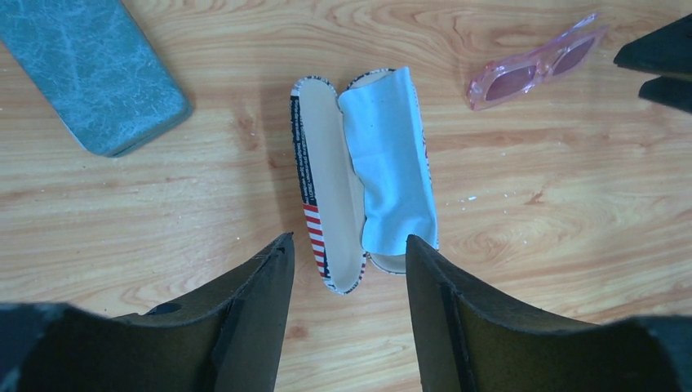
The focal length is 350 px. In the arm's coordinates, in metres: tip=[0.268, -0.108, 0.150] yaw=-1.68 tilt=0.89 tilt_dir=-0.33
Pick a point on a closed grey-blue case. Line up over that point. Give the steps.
Closed grey-blue case: pixel (90, 73)
Where the gripper would land: (311, 220)
Offset right in the image: about -0.133 m
Offset up in the image: about 0.089 m
Image right, in the arm's axes = (cos(yaw), sin(yaw)) = (cos(-1.68), sin(-1.68)) = (-0.109, -0.994)
Image up, in the arm's axes = (-sin(yaw), cos(yaw)) = (0.994, -0.109)
Move = offset right * image right + offset up * image up = -0.133 * (-0.109, -0.994) + 0.089 * (0.994, -0.109) = (0.103, 0.123) m
New position = tip + move = (0.268, -0.108) + (0.103, 0.123) = (0.371, 0.015) m
Distance to move = sqrt(0.103^2 + 0.123^2) = 0.160 m
Lined up already (within 0.02 m)? 0.160 >= 0.02, so no
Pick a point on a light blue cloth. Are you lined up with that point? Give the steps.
Light blue cloth: pixel (393, 163)
Where the gripper would land: (311, 220)
Offset right in the image: about 0.067 m
Offset up in the image: about 0.042 m
Image right, in the arm's axes = (cos(yaw), sin(yaw)) = (cos(-1.68), sin(-1.68)) = (-0.109, -0.994)
Image up, in the arm's axes = (-sin(yaw), cos(yaw)) = (0.994, -0.109)
Move = offset right * image right + offset up * image up = 0.067 * (-0.109, -0.994) + 0.042 * (0.994, -0.109) = (0.034, -0.071) m
New position = tip + move = (0.268, -0.108) + (0.034, -0.071) = (0.302, -0.179) m
Distance to move = sqrt(0.034^2 + (-0.071)^2) = 0.079 m
Lined up (within 0.02 m)? 0.079 >= 0.02, so no
